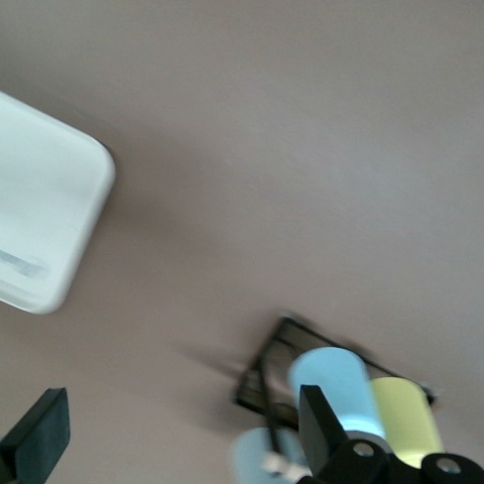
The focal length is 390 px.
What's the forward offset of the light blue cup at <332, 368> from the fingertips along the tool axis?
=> about 8.7 inches
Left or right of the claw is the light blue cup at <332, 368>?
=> right
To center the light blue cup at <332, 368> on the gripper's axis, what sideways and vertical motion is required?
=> right: 5.2 inches, down: 3.1 inches
